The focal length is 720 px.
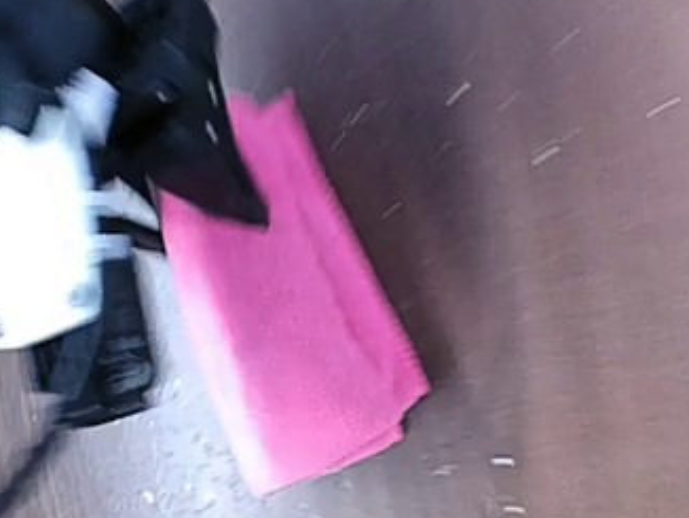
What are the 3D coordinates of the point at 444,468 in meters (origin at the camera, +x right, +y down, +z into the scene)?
(0.043, 0.090, 0.298)

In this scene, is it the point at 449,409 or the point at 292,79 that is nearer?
the point at 449,409

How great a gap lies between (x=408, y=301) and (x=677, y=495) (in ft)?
0.483

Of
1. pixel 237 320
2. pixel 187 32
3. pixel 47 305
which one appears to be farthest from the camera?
pixel 237 320

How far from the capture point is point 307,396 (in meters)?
0.281

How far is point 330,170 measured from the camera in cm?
32.4

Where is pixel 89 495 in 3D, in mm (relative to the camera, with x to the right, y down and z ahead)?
(-124, 119, 328)

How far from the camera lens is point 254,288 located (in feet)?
0.942

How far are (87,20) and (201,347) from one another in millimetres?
132

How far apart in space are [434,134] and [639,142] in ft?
0.305

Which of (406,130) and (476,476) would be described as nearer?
(476,476)

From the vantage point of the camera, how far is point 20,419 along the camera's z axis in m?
0.340

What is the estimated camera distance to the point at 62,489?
331 millimetres

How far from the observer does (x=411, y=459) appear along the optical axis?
30.1cm

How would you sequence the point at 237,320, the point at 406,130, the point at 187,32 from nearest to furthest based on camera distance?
the point at 187,32 < the point at 237,320 < the point at 406,130

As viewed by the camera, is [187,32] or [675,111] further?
[675,111]

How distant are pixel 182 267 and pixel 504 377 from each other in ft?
0.461

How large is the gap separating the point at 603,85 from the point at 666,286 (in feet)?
0.306

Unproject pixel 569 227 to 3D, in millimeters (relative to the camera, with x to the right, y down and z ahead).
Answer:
(97, -13, 299)

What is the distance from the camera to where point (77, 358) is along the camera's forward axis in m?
0.173

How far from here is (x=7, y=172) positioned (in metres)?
0.191

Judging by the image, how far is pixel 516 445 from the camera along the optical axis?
0.962ft

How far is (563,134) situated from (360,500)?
0.183 meters
